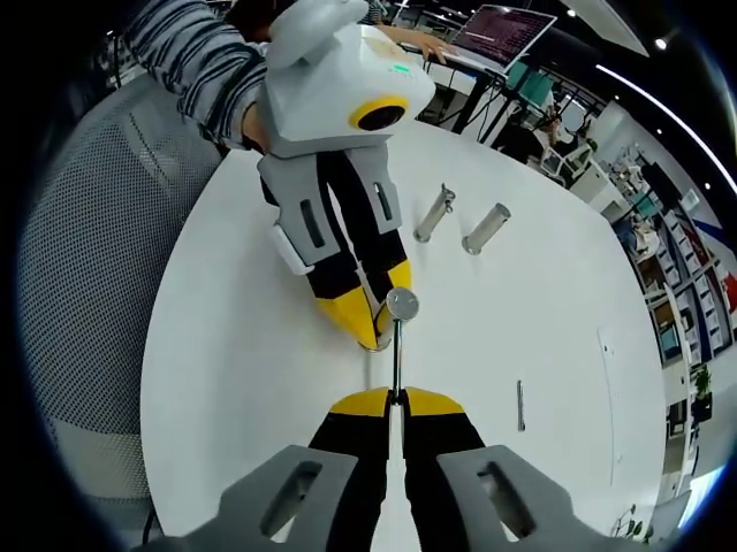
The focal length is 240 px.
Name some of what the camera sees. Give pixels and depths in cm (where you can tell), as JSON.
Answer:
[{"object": "metal pin", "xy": [402, 304], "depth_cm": 13.0}, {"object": "thin cotter pin", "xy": [394, 355]}]

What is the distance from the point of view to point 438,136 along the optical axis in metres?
0.406

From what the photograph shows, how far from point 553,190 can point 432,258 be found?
52.1 cm

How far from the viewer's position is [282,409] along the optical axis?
0.138 m

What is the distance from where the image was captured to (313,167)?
112 millimetres

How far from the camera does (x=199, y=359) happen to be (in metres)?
0.134

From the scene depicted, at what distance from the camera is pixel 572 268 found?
1.097 feet

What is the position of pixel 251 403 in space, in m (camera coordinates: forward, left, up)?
(0.133, 0.090, -0.083)

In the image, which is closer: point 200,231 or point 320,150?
point 320,150

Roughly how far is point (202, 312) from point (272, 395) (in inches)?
3.34

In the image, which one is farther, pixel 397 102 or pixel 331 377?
pixel 331 377

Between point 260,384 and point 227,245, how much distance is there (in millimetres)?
123

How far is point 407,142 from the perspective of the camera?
35.4 cm

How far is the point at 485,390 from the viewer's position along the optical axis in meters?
0.186

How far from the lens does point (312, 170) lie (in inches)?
4.41

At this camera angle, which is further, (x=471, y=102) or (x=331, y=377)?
(x=471, y=102)

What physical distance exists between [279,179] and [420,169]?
26.4 cm

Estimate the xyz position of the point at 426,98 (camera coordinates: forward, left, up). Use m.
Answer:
(0.082, -0.019, 0.079)
